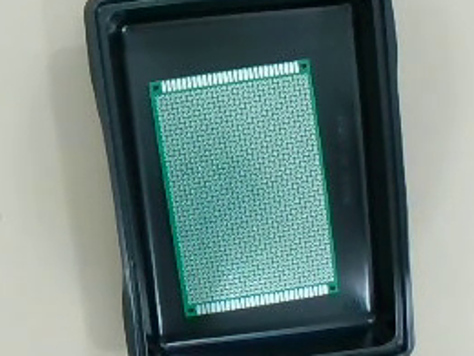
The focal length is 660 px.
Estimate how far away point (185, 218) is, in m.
0.33
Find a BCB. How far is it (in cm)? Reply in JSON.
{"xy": [243, 190], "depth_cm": 32.4}
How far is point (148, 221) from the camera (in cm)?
32.1
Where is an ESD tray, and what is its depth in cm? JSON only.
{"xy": [126, 198], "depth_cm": 29.7}
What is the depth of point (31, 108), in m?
0.32
